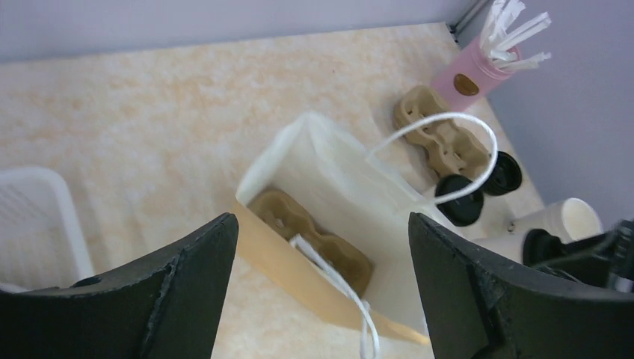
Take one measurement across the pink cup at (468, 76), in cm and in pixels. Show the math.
Physical size ≈ 9.8 cm
Endpoints: (453, 61), (486, 94)
Size in the image = √((486 − 453)² + (94 − 61)²) = 47 px
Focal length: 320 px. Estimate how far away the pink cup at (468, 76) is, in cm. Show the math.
Distance from the camera = focal length × physical size / size in the image = 320 × 9.8 / 47 = 66.7 cm
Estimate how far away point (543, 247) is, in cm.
38.1
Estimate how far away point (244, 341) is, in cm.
47.0
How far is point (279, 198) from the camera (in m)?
0.498
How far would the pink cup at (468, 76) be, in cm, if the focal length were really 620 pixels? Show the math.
Distance from the camera = focal length × physical size / size in the image = 620 × 9.8 / 47 = 129.3 cm
